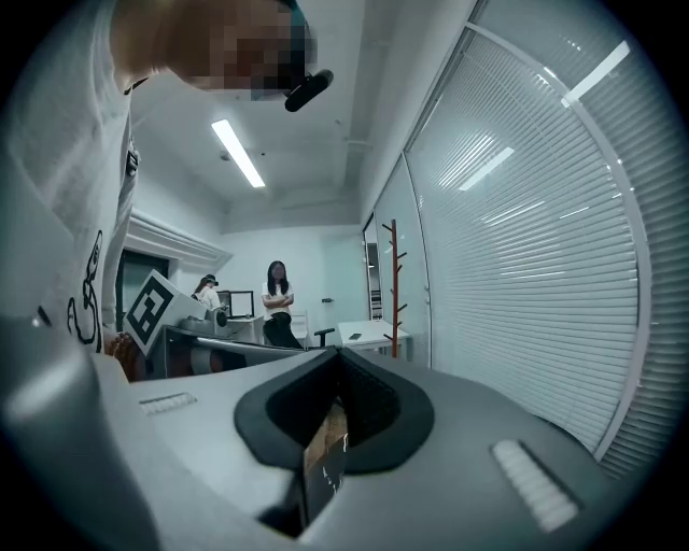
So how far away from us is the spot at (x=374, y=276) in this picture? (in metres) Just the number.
3.392
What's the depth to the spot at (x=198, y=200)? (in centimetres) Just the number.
248.0
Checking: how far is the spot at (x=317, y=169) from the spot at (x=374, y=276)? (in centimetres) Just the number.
251.2
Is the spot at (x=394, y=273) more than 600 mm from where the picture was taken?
Yes.
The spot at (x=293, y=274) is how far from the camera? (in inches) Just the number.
131.3
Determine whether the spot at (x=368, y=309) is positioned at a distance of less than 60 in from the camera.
No.
